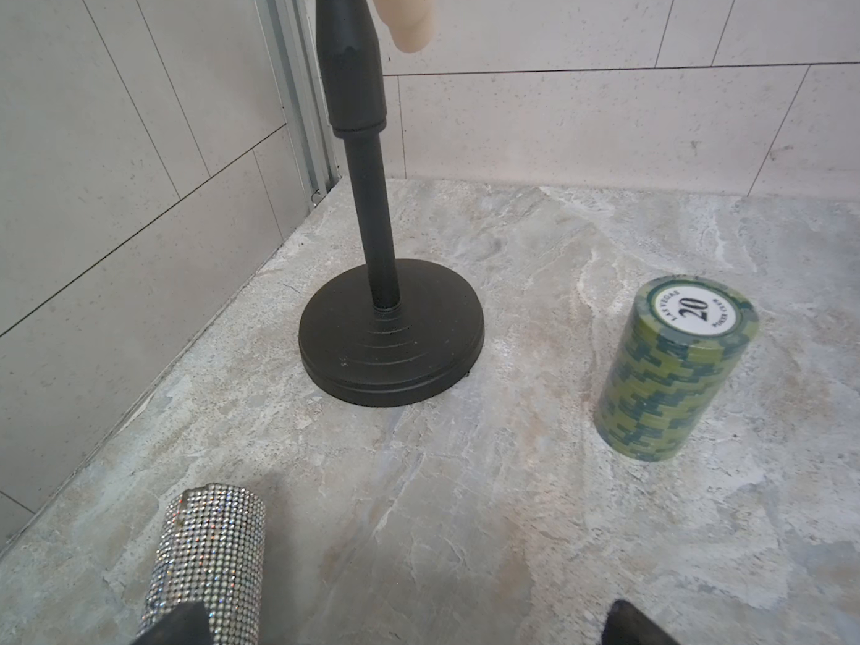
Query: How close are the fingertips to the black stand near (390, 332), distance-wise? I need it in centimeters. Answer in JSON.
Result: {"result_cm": 16.1}
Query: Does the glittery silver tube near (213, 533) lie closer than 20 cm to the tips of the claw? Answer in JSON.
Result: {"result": true}
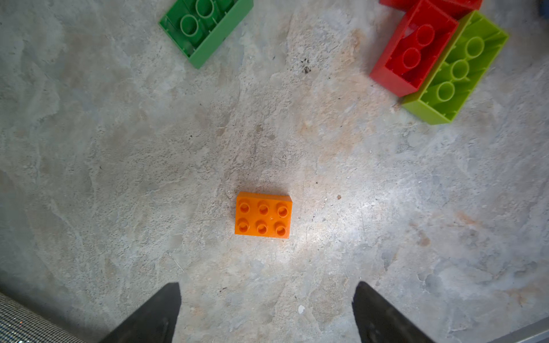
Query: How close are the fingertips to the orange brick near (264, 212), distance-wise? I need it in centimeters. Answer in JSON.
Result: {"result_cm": 7.0}
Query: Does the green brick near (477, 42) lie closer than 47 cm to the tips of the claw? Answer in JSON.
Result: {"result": true}
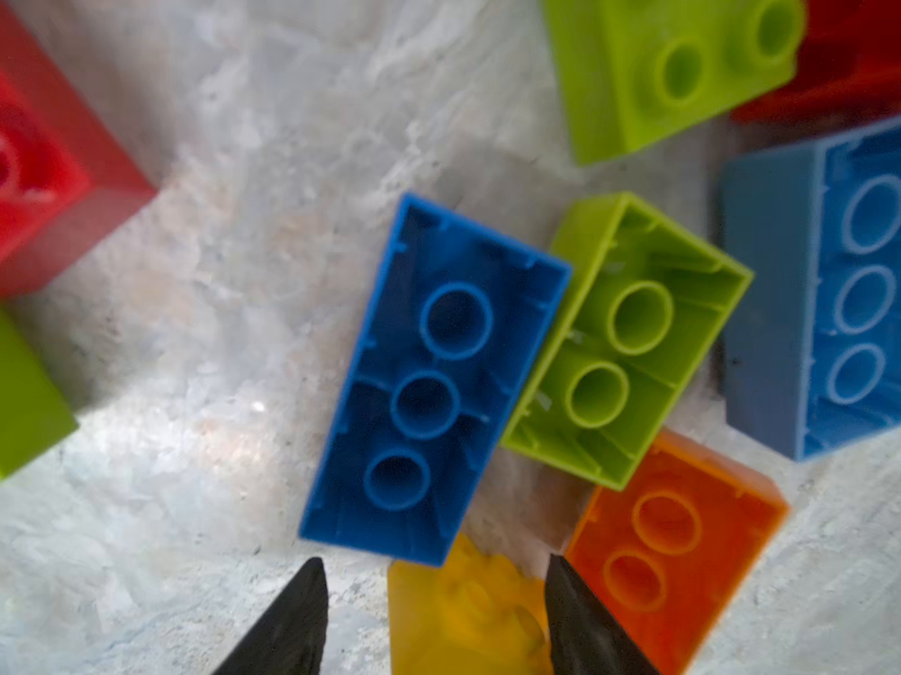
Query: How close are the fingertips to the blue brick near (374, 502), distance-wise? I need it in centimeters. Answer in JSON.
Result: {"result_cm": 2.7}
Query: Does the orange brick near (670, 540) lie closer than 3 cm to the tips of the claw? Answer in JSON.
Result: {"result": false}
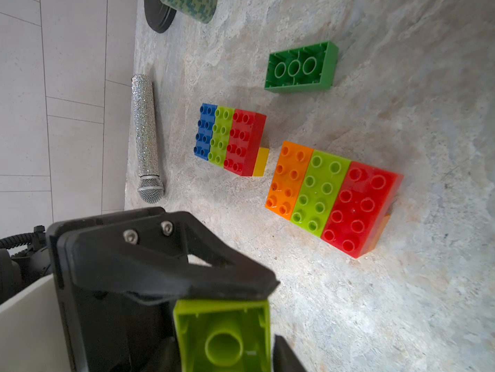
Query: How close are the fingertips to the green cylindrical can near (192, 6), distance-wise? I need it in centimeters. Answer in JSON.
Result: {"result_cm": 39.3}
